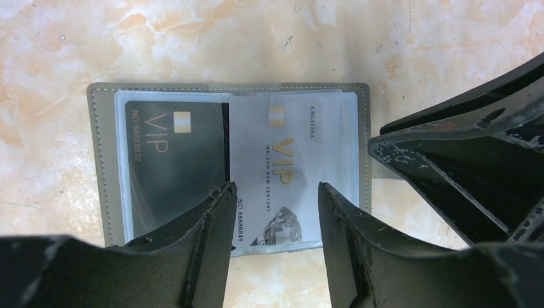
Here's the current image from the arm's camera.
depth at the point at [329, 115]: 6.3 in
est. distance the card holder at [103, 161] to the point at [317, 279]: 5.9 in
real distance the white VIP card at [283, 147] to the dark VIP card at [173, 154]: 2.3 in
Euclidean the point at [316, 174]–the point at [374, 71]: 3.1 in
farther target (the dark VIP card at [173, 154], the point at [317, 279]): the point at [317, 279]
